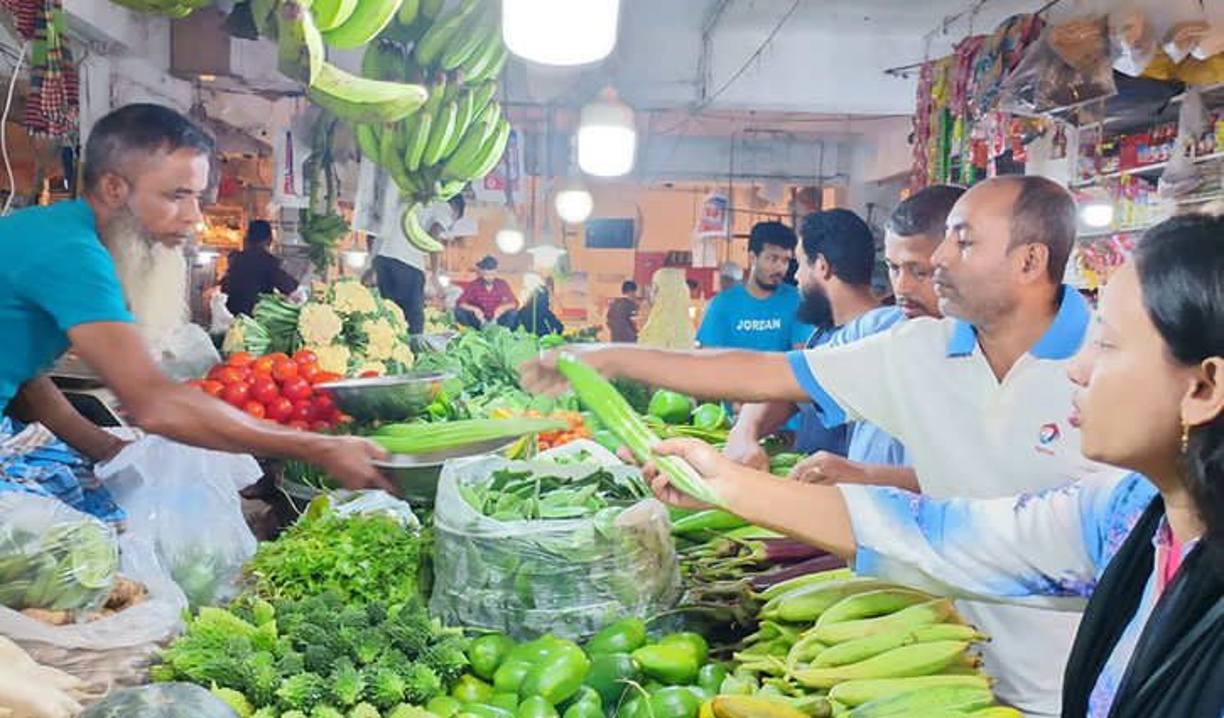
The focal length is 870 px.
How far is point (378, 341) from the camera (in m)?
4.227
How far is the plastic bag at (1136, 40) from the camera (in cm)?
437.1
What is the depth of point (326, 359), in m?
3.833
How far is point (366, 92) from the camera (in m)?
2.527
